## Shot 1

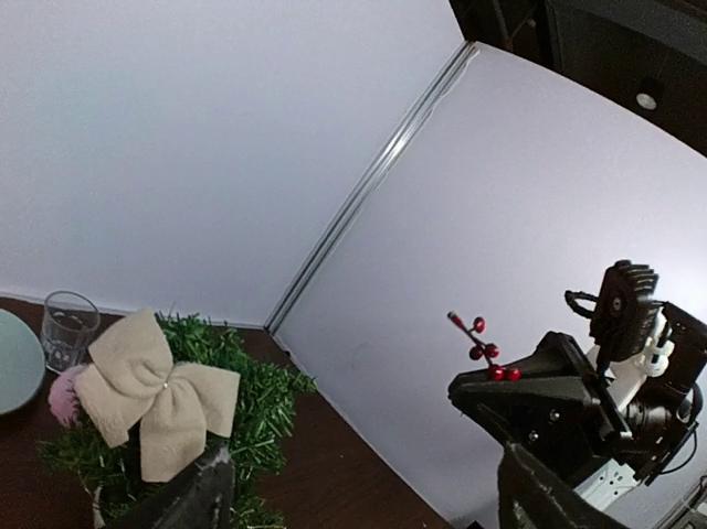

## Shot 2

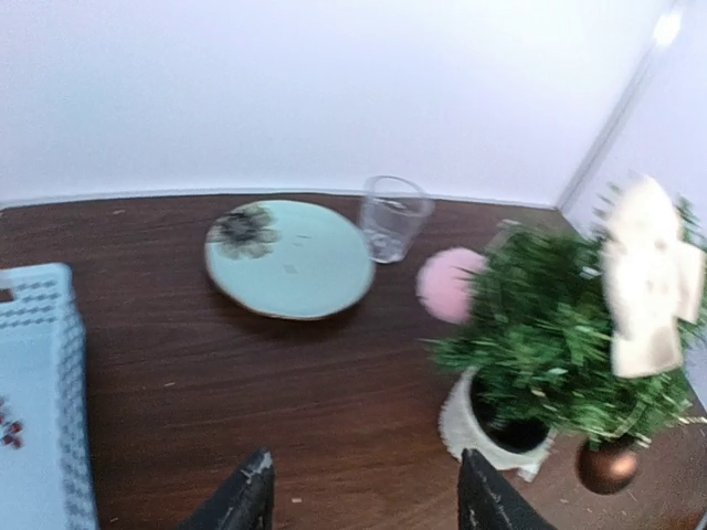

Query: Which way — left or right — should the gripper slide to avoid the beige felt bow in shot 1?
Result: right
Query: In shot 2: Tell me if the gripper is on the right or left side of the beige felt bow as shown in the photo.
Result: left
